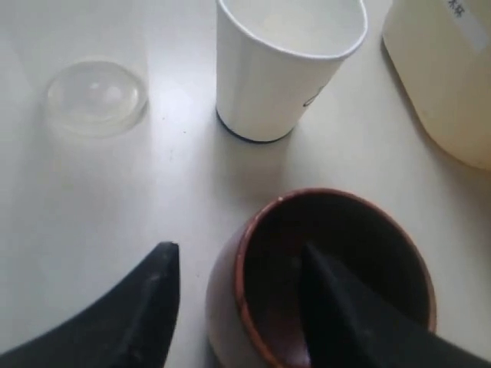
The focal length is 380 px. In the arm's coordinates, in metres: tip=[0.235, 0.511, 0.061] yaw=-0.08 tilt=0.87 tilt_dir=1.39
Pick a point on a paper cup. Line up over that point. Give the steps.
Paper cup: pixel (281, 49)
Going straight down, the gripper lands at: (242, 268)
Offset right in the image ~ 0.013 m
Offset up in the image ~ 0.086 m
Image right, in the arm's axes = (cos(yaw), sin(yaw)) = (cos(-0.08), sin(-0.08)) = (0.997, -0.080)
Image up, in the arm's axes = (-sin(yaw), cos(yaw)) = (0.080, 0.997)
Move = offset right * image right + offset up * image up = 0.013 * (0.997, -0.080) + 0.086 * (0.080, 0.997) = (0.020, 0.085) m
Target = tip + move = (0.235, 0.511) + (0.020, 0.085) = (0.255, 0.596) m
Length of the move = sqrt(0.020**2 + 0.085**2) = 0.087 m
Already lined up (within 0.02 m)? 0.087 >= 0.02, so no
